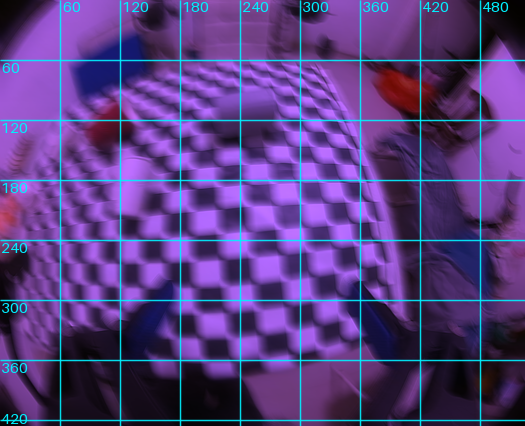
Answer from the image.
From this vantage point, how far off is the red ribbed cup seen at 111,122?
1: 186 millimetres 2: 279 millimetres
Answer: 2: 279 millimetres
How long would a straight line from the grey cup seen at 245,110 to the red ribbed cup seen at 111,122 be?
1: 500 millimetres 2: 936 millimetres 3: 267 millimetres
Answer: 3: 267 millimetres
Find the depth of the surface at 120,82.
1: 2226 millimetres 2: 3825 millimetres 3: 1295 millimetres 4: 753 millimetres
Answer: 4: 753 millimetres
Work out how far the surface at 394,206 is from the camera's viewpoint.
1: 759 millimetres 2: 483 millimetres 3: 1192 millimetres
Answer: 3: 1192 millimetres
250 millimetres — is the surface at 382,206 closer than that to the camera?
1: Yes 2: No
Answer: 2: No
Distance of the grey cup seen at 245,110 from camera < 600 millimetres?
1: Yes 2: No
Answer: 1: Yes
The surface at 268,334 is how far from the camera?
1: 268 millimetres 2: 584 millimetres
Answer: 1: 268 millimetres
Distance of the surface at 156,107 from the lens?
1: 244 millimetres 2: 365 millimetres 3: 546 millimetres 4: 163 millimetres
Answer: 2: 365 millimetres
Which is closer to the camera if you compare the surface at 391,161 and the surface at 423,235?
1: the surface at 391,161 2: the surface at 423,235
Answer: 2: the surface at 423,235
